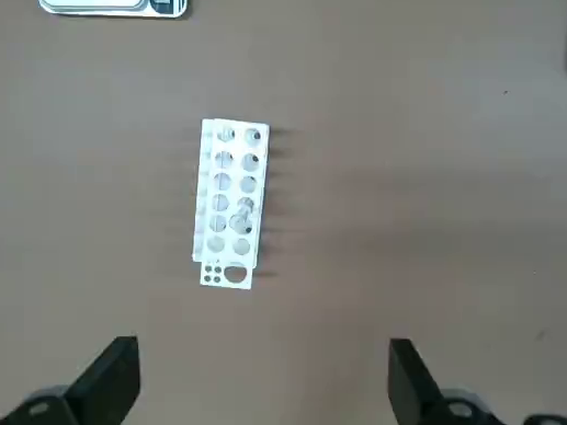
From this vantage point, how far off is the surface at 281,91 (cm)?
62.5cm
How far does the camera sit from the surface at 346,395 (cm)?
71.3cm
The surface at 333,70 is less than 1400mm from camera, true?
yes
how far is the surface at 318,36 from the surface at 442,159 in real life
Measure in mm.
260mm
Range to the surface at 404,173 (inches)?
25.4in
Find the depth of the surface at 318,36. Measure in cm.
61.1cm
